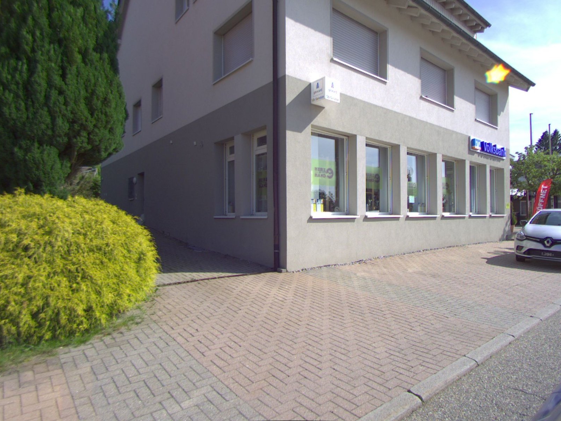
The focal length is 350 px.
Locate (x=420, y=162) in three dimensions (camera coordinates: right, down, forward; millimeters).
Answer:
(4671, -1530, 11399)

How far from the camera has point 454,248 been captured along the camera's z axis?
35.4 ft

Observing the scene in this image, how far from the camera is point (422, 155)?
11443 millimetres

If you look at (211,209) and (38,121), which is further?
(211,209)

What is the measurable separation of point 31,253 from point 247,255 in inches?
198

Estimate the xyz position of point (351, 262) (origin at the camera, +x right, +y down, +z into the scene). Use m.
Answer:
(1.71, 1.19, 8.24)

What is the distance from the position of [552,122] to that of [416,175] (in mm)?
17192

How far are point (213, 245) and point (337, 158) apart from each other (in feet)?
13.4

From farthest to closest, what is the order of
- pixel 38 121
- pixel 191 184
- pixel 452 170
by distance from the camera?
pixel 452 170, pixel 191 184, pixel 38 121

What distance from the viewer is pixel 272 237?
24.9 ft

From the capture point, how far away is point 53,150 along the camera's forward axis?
17.1 feet

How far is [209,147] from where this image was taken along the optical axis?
32.4ft

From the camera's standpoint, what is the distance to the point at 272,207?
7.57m

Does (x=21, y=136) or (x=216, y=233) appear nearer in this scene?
(x=21, y=136)

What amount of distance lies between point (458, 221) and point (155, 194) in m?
11.1

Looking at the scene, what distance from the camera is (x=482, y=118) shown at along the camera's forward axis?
13.1 metres

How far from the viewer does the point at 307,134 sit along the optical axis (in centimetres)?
751

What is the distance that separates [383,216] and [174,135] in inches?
289

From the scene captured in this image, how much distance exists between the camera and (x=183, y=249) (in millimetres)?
9912

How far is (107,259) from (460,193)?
12129 millimetres

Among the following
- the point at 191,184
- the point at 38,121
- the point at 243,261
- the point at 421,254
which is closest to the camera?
the point at 38,121

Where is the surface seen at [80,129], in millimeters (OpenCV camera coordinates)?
(-3028, -1183, 5391)

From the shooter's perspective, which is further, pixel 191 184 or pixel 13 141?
pixel 191 184
